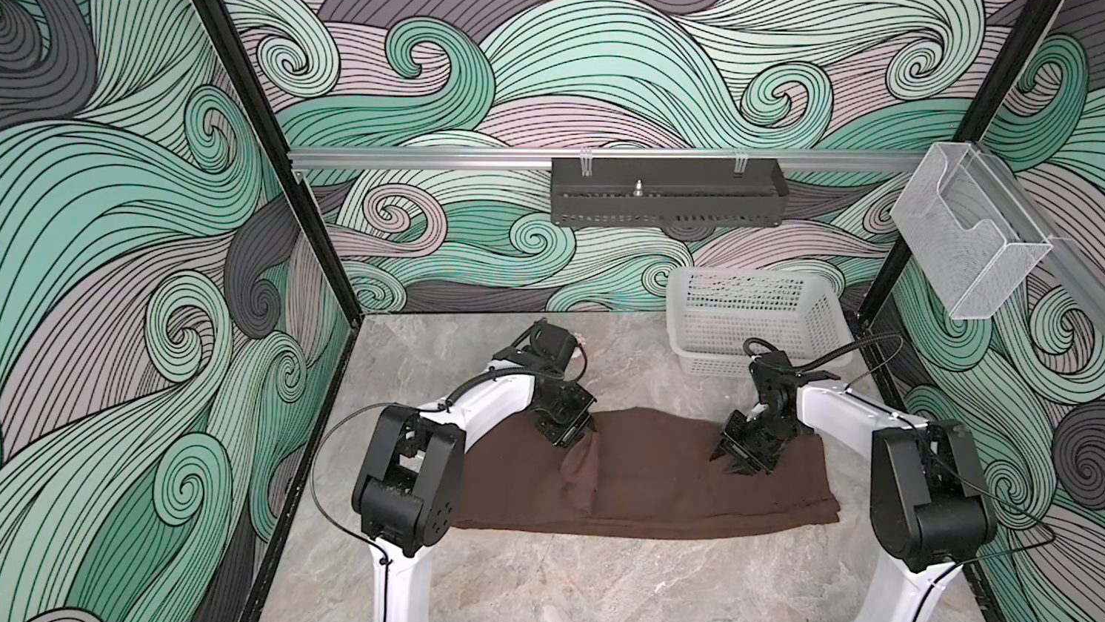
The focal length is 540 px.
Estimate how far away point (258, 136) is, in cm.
92.8
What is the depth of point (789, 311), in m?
1.230
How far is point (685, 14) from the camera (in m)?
0.825
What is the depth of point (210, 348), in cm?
81.6
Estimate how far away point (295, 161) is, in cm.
98.0
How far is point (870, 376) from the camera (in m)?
1.148
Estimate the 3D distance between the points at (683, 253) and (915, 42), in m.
0.527
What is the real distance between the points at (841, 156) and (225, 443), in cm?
116.5
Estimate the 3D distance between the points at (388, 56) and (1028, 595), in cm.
131.5
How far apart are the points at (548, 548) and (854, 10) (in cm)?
97.2
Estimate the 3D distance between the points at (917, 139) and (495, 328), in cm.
90.6
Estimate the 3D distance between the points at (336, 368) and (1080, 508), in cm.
134.7
